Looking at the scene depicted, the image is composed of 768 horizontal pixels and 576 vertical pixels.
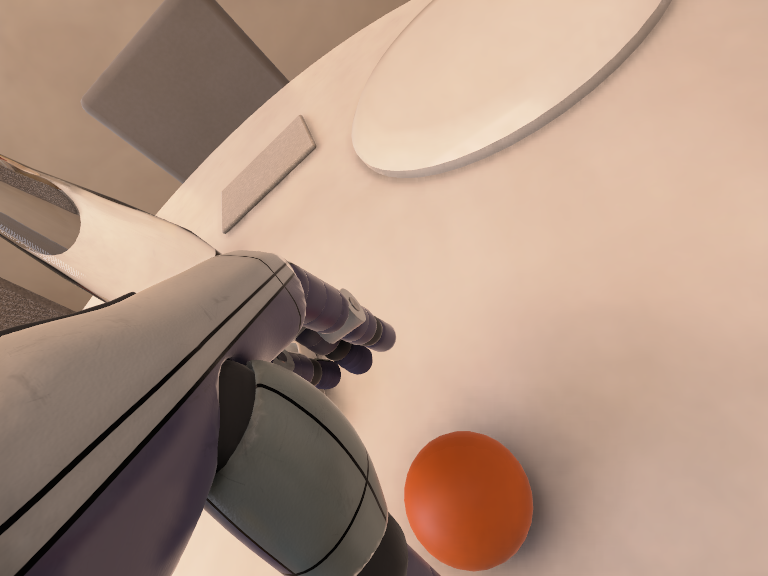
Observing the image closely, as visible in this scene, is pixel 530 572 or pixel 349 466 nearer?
pixel 349 466

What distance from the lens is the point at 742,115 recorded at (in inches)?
9.48

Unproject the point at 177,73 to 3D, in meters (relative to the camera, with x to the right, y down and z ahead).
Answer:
(-0.585, -0.607, 1.250)

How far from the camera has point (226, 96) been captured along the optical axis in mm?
1323

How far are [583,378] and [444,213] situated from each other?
0.577ft

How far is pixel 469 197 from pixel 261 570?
11.61 inches

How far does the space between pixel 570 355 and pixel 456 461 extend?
0.09 m

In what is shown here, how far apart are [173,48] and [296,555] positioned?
1.45 meters

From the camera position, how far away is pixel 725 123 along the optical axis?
9.62 inches

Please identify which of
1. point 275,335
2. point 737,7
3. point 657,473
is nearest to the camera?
point 275,335

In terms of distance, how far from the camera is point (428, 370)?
28.1 centimetres

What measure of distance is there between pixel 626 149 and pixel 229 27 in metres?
1.29

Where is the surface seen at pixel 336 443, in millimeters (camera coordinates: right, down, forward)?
(-9, 30, 84)

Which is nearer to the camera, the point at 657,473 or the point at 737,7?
the point at 657,473

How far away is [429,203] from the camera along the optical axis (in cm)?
37.1

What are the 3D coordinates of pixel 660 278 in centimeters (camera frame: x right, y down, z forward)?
(13.9, -0.5, 22.2)

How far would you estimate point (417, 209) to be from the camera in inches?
14.82

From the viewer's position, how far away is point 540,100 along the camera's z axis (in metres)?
0.33

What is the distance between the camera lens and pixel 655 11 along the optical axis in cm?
31.2

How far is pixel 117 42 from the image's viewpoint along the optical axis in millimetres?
1799

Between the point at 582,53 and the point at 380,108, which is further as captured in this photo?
the point at 380,108

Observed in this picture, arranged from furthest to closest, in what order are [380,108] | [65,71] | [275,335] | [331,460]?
[65,71] → [380,108] → [275,335] → [331,460]

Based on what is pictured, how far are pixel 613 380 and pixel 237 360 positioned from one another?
187 millimetres
